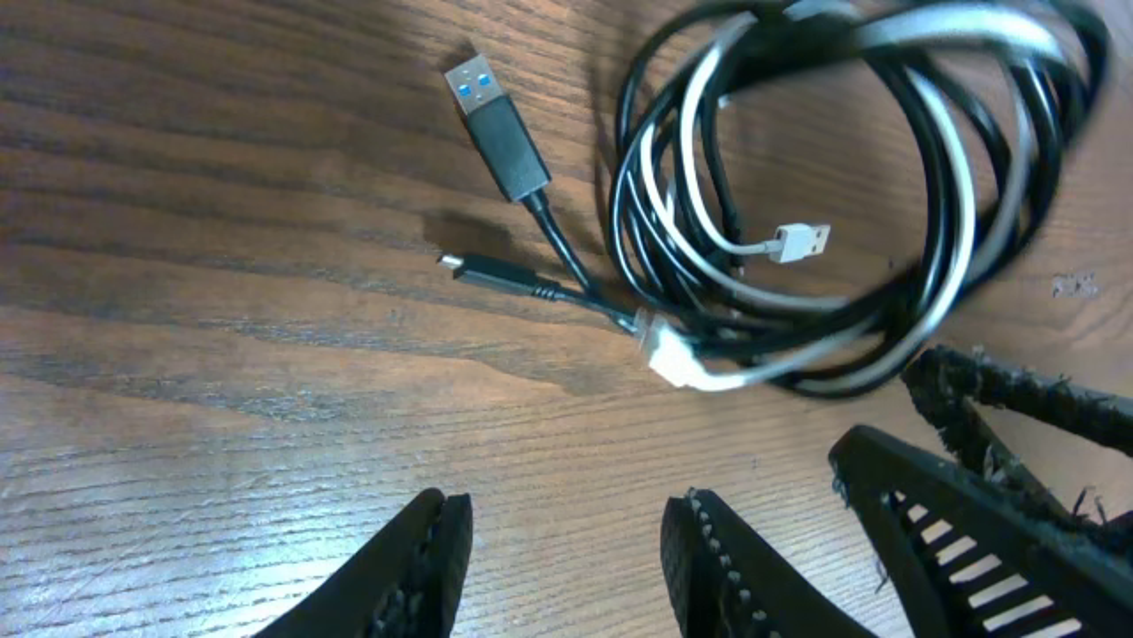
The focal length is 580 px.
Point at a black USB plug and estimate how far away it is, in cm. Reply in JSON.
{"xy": [501, 139], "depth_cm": 16.5}
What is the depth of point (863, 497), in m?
0.135
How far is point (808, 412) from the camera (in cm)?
26.0
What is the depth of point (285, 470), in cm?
14.7
